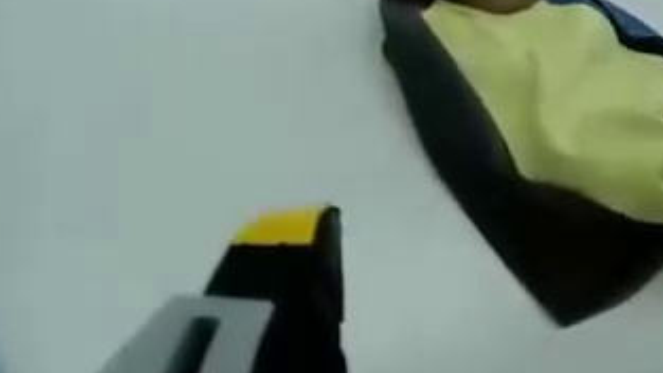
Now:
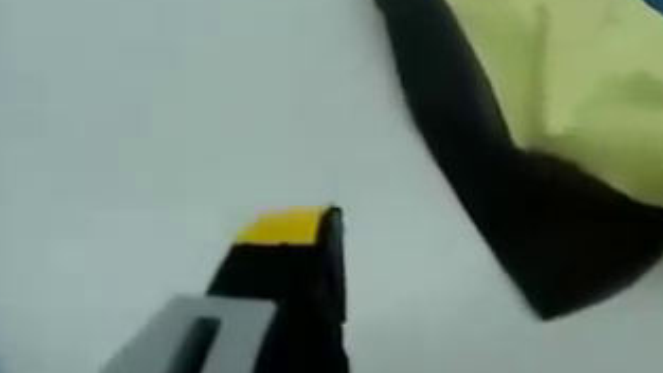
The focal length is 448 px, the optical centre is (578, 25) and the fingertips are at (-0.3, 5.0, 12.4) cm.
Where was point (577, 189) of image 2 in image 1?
[580, 212]
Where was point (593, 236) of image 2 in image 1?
[598, 250]
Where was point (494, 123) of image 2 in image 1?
[502, 159]
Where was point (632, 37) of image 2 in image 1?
[615, 74]
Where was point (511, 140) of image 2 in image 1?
[518, 173]
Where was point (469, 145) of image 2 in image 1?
[482, 180]
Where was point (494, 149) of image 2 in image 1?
[503, 181]
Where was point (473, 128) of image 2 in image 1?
[482, 163]
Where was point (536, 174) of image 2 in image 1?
[543, 201]
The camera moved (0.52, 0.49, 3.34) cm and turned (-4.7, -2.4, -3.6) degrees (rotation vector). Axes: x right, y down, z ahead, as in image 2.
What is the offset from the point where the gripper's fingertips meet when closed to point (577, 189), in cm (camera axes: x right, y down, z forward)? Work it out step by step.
Same point in image 1: (580, 212)
Lens distortion: too large to triangulate
Depth ≈ 20.2 cm
Right of the camera ≈ -0.1 cm
Down from the camera ≈ 7.8 cm
From the fingertips = (right, down, depth) − fingertips = (-0.1, 7.8, 20.2) − (-0.3, 5.0, 12.4) = (0.2, 2.8, 7.8) cm
Would the fingertips close on that exact spot? no
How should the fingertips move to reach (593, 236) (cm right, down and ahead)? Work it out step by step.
Same point in image 1: (598, 250)
Lens distortion: too large to triangulate
Depth ≈ 19.7 cm
Right of the camera ≈ 0.7 cm
Down from the camera ≈ 10.1 cm
From the fingertips = (right, down, depth) − fingertips = (0.7, 10.1, 19.7) − (-0.3, 5.0, 12.4) = (1.0, 5.1, 7.3) cm
Would the fingertips close on that exact spot? no
